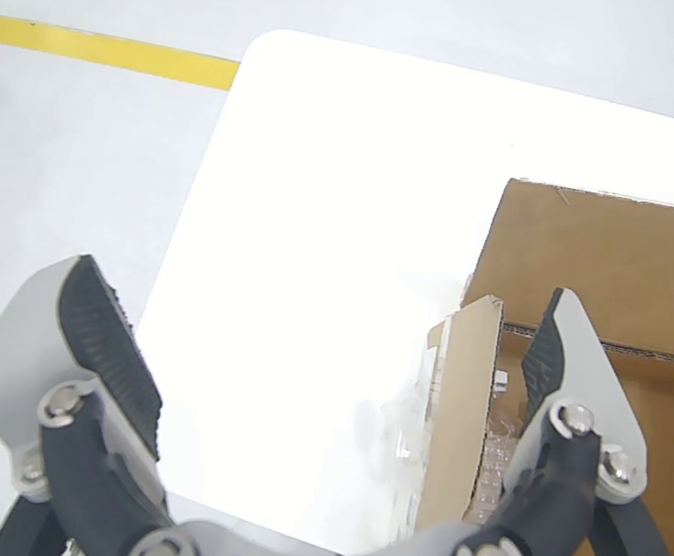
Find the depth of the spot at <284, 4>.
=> 65.0 cm
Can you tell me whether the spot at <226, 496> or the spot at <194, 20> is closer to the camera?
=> the spot at <226, 496>
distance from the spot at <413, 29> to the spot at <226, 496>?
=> 67.0 cm
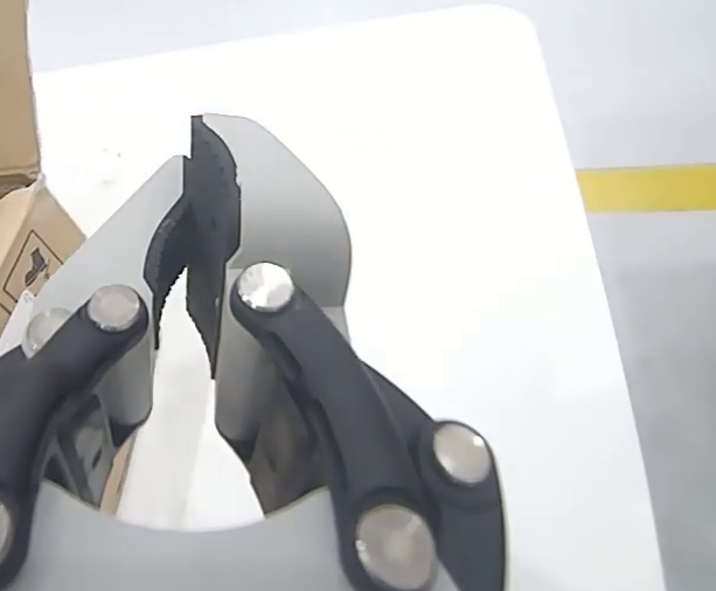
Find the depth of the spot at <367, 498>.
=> 7.1 cm
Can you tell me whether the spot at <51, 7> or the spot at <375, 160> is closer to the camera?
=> the spot at <375, 160>
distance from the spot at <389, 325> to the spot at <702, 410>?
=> 71.8 cm
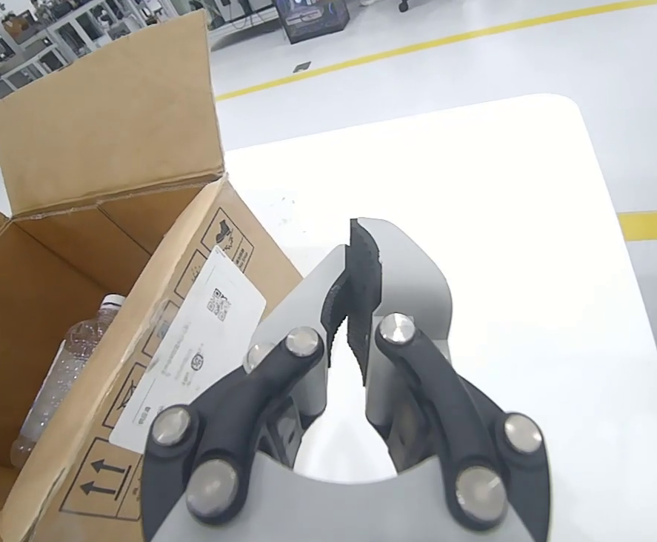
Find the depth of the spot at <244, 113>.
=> 219.7 cm
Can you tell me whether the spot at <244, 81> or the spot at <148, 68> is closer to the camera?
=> the spot at <148, 68>
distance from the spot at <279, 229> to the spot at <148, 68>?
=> 22.8 cm
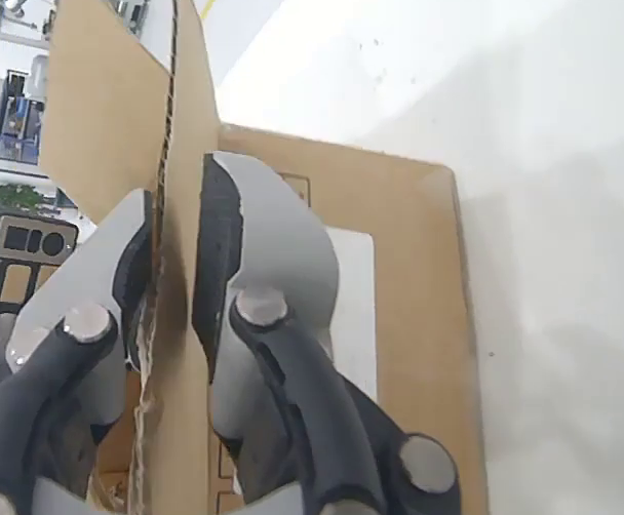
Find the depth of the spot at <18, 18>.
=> 543.2 cm
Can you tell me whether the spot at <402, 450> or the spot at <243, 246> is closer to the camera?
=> the spot at <402, 450>
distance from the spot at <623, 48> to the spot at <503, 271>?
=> 11.6 cm
